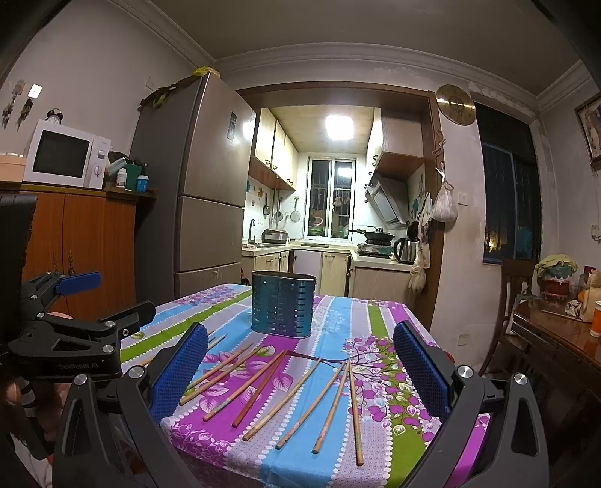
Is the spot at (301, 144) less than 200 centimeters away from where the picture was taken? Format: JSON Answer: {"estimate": false}
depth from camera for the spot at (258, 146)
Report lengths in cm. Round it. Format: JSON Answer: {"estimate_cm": 203}
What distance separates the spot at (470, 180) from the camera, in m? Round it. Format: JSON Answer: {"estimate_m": 1.21}
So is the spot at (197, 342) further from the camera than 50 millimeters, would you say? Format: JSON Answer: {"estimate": true}
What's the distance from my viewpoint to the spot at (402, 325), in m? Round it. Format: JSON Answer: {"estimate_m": 0.10}
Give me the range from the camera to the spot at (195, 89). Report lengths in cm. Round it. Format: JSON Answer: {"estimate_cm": 88}
